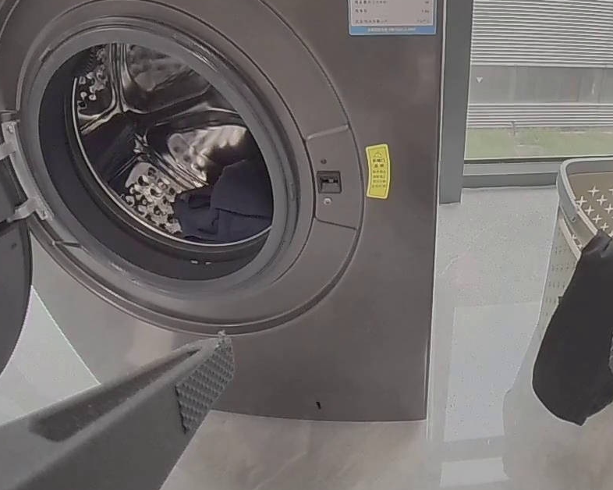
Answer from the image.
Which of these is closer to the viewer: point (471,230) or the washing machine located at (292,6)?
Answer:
the washing machine located at (292,6)
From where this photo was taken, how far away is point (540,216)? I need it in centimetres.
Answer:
around 97.0 centimetres
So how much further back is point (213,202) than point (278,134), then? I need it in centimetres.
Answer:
around 23.6 centimetres
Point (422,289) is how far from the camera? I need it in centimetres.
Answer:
around 43.0 centimetres
